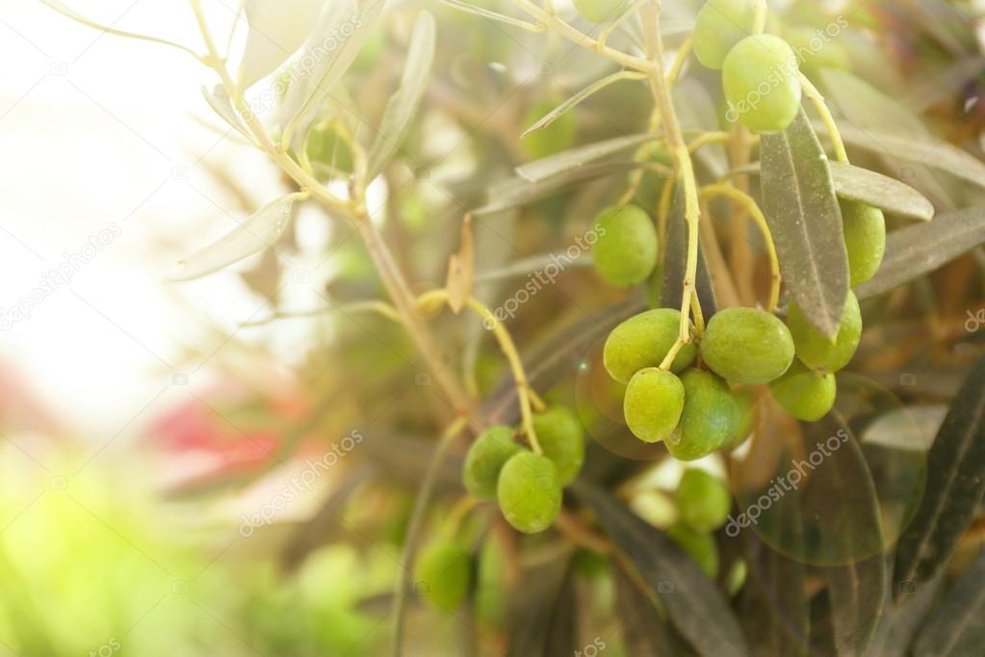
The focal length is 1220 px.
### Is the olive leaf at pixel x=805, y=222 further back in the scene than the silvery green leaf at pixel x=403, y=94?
no

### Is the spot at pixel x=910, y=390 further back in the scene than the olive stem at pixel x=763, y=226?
yes

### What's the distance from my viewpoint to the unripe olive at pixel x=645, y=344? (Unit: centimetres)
28.3

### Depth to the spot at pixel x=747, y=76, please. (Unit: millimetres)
270

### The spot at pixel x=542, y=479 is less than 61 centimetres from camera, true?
yes

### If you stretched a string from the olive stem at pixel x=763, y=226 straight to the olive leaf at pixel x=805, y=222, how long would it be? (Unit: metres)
0.032

